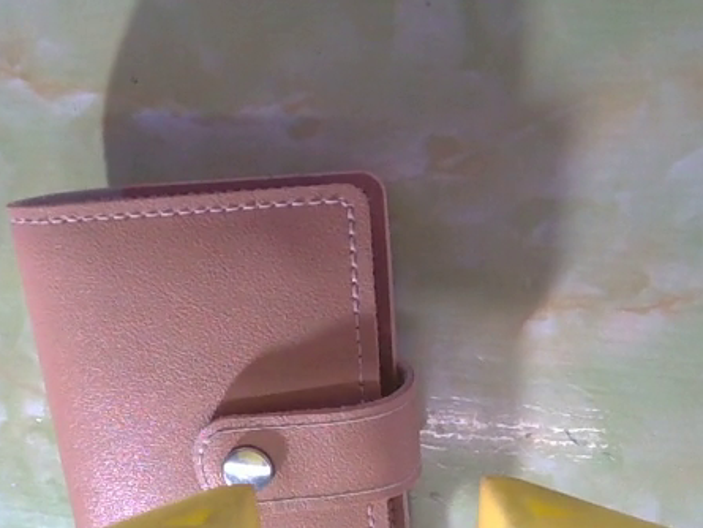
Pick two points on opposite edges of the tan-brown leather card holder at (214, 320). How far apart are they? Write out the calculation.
Physical size ~ 7.4 cm
Edges: (58, 448), (413, 387)
Apparent size = sqrt((413 - 58)**2 + (448 - 387)**2) = 360 px
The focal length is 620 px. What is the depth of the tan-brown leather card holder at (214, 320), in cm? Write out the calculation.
Distance from the camera = focal length * physical size / apparent size = 620 * 7.4 / 360 = 12.7 cm
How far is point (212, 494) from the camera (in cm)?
8.6
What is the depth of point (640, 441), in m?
0.13
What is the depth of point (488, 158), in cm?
12.3
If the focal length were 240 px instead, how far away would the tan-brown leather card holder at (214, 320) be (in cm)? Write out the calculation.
Distance from the camera = focal length * physical size / apparent size = 240 * 7.4 / 360 = 4.9 cm
